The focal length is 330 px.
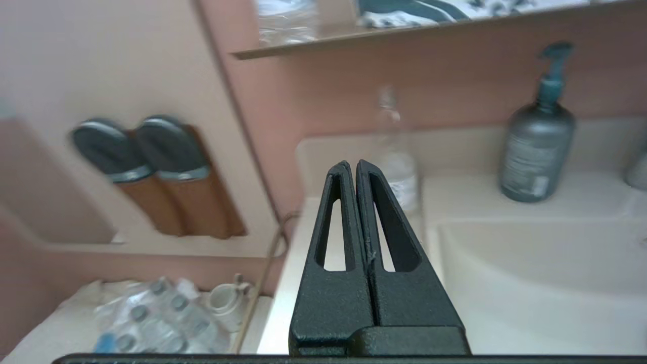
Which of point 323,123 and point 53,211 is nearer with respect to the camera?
point 323,123

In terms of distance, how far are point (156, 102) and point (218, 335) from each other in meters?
0.535

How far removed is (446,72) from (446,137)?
0.107 metres

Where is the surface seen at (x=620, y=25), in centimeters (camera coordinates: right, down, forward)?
(37.3, -20.1, 40.6)

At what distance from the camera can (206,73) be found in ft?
1.671

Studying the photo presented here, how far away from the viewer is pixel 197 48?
48.5 centimetres

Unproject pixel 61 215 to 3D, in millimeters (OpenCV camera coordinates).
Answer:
(-670, 76, 823)

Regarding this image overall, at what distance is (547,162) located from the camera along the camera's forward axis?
0.434 meters

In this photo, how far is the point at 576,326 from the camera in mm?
450

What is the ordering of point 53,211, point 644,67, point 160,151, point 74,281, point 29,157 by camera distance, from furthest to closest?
point 74,281, point 53,211, point 29,157, point 160,151, point 644,67

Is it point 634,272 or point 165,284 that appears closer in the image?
point 634,272

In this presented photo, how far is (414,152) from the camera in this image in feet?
1.844

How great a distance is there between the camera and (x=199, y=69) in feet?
1.663

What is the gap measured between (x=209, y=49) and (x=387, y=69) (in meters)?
0.270

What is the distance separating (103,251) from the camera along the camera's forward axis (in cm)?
90.7

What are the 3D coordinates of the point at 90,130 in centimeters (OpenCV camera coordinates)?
(-42.0, -9.8, 58.0)

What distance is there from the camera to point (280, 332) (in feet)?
1.434

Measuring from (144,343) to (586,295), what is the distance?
2.735ft

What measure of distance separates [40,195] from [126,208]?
0.744 feet

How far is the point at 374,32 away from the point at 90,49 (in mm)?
455

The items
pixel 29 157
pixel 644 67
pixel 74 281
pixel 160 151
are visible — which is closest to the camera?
pixel 644 67

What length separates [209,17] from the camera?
1.555ft

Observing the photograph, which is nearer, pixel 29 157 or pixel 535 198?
pixel 535 198
